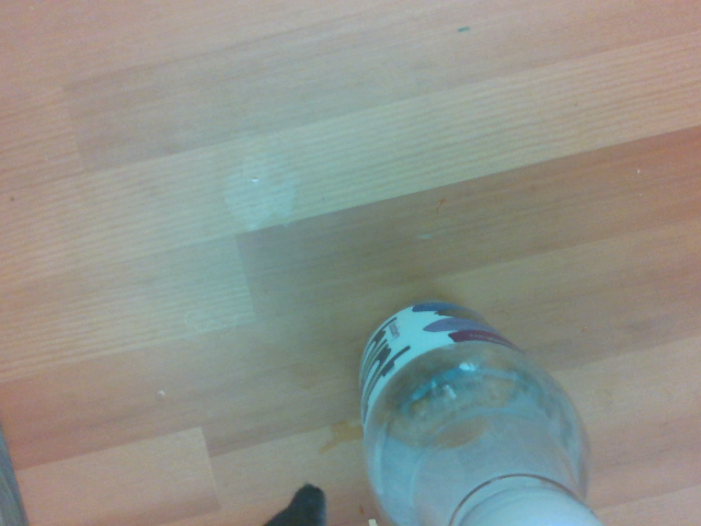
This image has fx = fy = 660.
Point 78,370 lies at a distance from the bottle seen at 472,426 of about 8.2 inches.
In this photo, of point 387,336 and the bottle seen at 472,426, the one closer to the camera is the bottle seen at 472,426.
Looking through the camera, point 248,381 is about 12.4 inches away.
